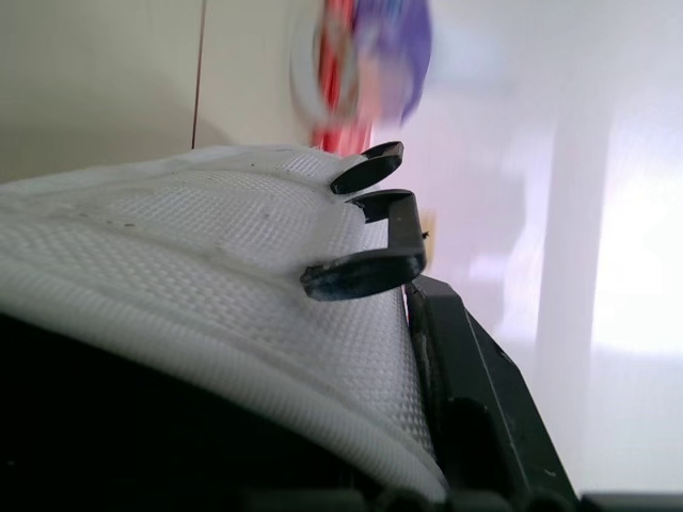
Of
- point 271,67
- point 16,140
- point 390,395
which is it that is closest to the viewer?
point 390,395

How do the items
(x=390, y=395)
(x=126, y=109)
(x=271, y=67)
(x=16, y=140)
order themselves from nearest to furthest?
1. (x=390, y=395)
2. (x=16, y=140)
3. (x=126, y=109)
4. (x=271, y=67)

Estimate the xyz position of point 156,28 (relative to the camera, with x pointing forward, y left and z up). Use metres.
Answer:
(0.147, 0.066, 0.084)

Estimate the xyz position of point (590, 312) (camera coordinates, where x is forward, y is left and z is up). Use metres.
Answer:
(0.560, -0.341, -0.070)

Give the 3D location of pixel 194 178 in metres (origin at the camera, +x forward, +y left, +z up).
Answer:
(0.090, 0.032, 0.018)

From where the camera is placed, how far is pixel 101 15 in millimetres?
120

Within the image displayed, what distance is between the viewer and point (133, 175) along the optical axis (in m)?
0.093

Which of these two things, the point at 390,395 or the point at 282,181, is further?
the point at 282,181

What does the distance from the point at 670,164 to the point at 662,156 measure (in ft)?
0.051

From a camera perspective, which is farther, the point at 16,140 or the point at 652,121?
the point at 652,121

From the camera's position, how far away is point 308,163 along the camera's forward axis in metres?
0.115

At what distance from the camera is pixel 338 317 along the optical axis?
0.215 ft

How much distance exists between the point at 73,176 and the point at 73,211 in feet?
0.078

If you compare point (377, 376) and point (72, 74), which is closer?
point (377, 376)

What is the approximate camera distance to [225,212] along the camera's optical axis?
3.13 inches

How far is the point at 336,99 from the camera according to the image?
0.361m

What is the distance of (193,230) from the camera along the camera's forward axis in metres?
0.070

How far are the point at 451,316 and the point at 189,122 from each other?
0.151 metres

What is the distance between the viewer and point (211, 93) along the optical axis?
192 millimetres

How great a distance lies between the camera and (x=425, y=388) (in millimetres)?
62

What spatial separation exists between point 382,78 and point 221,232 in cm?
34.7
